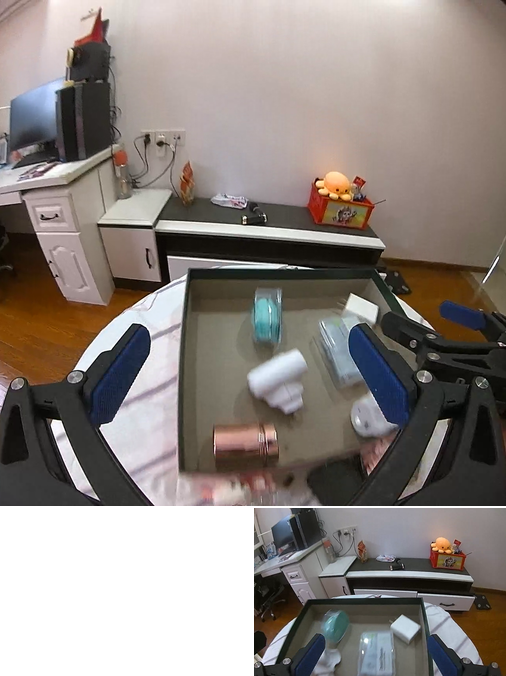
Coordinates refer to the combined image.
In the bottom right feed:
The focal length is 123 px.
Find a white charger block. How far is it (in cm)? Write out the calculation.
Location: (405, 628)
Opposite edges: (397, 637), (411, 620)
Size in the image = sqrt((411 - 397)^2 + (637 - 620)^2) = 22 px
Actual size: about 4.5 cm
Depth = focal length * actual size / size in the image = 123 * 4.5 / 22 = 25.2 cm
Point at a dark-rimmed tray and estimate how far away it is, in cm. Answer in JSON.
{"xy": [425, 623], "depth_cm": 20.4}
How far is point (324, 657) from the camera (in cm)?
18.3
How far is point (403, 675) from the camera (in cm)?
18.4
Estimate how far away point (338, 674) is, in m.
0.197
